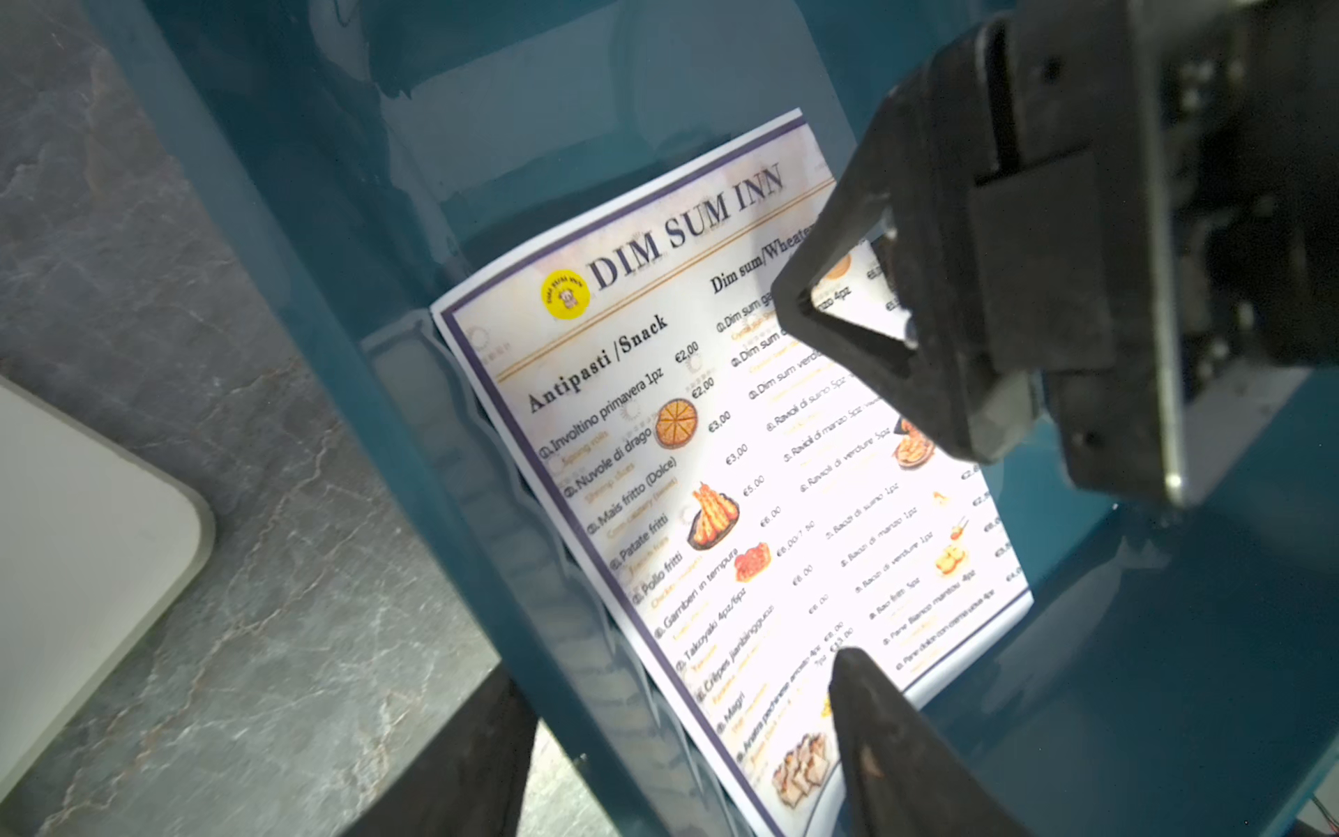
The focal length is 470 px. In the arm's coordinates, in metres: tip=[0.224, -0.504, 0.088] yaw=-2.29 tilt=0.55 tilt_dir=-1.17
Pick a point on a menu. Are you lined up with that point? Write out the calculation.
Menu: at (774, 530)
Spot straight below the gripper: (630, 585)
Gap right in the picture: about 0.051 m
Gap up in the picture: about 0.013 m
Picture right, in the arm's axes = (cos(yaw), sin(yaw)) = (cos(-2.29), sin(-2.29)) = (-0.659, -0.752)
Picture up, in the arm's axes = (-sin(yaw), cos(yaw)) = (0.752, -0.659)
Move = gap right * picture right + gap up * picture up = 0.051 * (-0.659, -0.752) + 0.013 * (0.752, -0.659) = (-0.024, -0.047) m
New position = tip + move = (0.224, -0.504) + (-0.024, -0.047) = (0.200, -0.551) m
Distance to move = sqrt((-0.024)^2 + (-0.047)^2) = 0.053 m
Lined up (within 0.02 m)? 0.053 >= 0.02, so no
